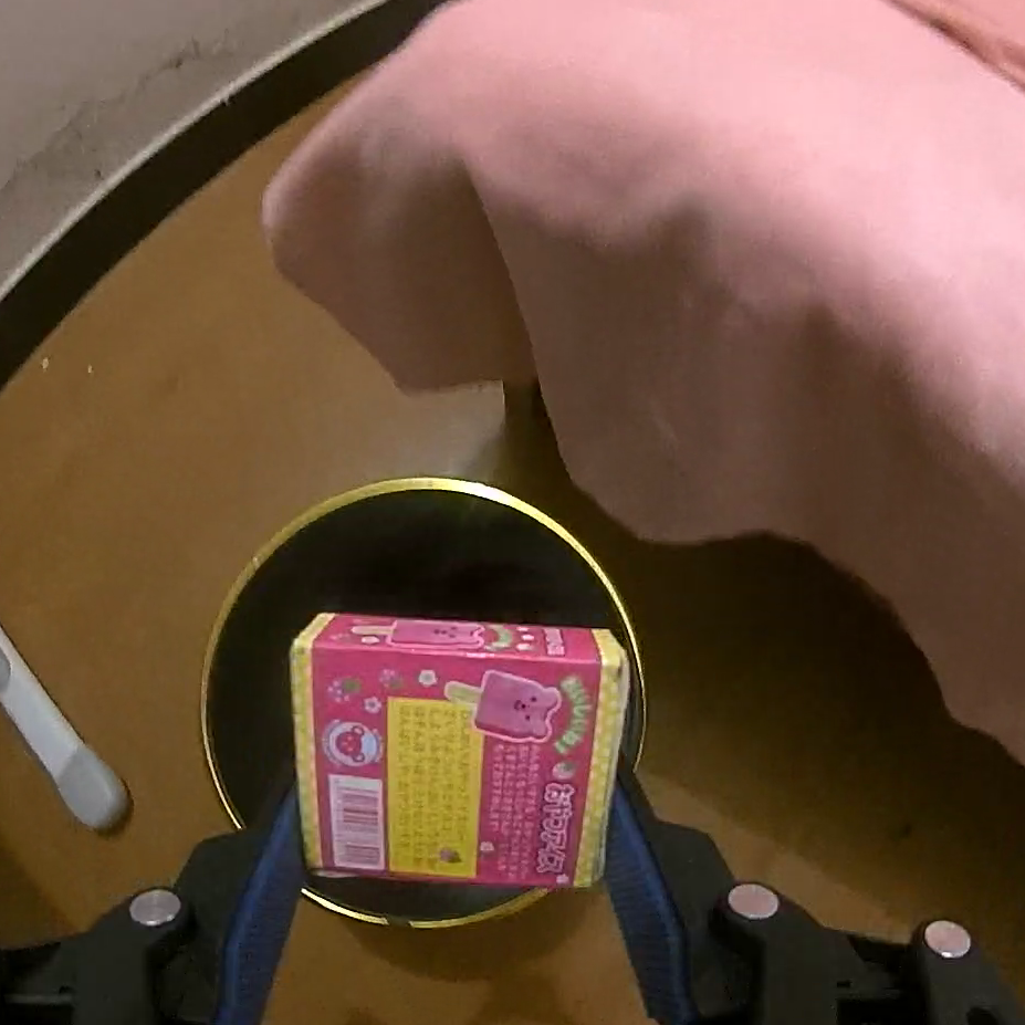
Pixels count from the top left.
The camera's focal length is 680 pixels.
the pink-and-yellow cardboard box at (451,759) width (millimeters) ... 49
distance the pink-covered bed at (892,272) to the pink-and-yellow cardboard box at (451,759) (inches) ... 7.9
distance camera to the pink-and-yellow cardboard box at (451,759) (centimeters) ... 10.0
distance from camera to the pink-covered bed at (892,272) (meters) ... 0.162
